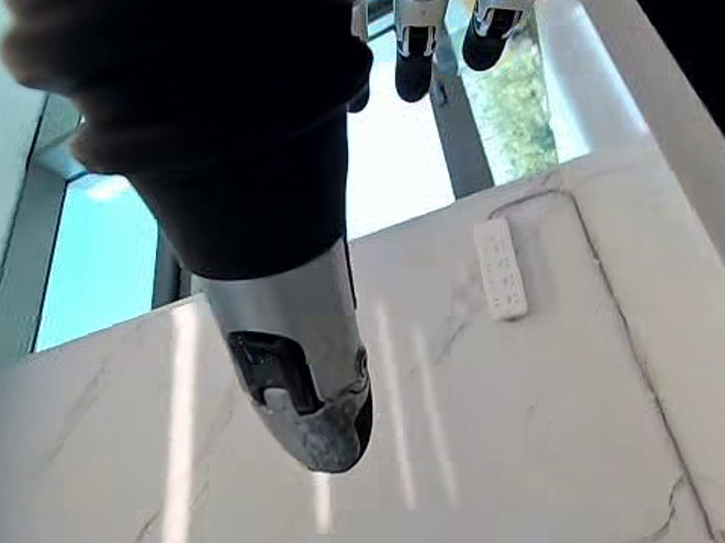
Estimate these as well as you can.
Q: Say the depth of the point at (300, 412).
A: 3.2 in
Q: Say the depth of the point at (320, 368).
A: 3.1 in
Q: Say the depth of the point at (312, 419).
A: 3.3 in
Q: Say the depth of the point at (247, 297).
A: 2.7 in
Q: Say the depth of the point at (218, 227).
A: 2.4 in
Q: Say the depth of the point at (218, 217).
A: 2.4 in
